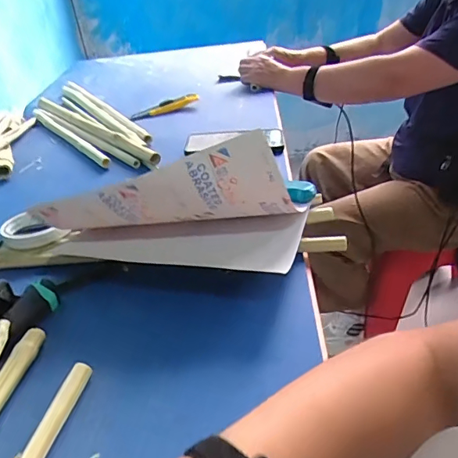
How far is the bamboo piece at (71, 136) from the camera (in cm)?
92.1
